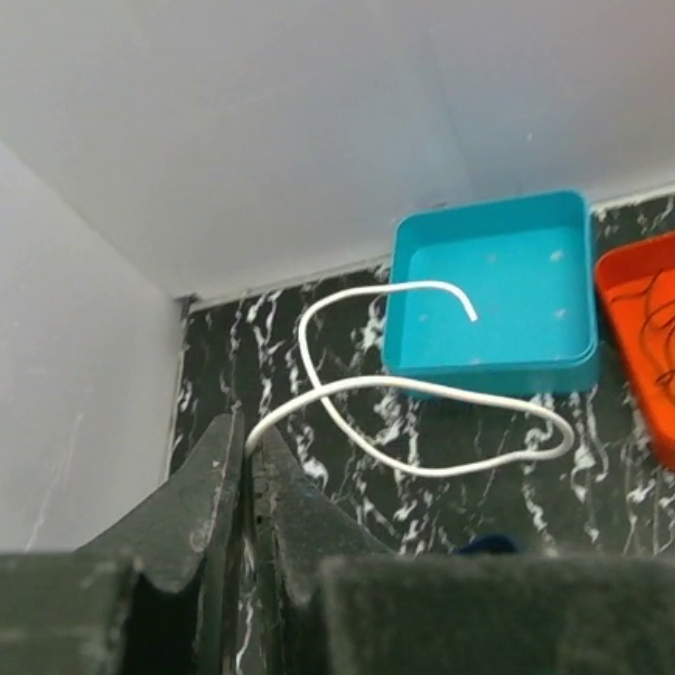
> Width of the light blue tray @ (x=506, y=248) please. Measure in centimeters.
19.2 centimeters
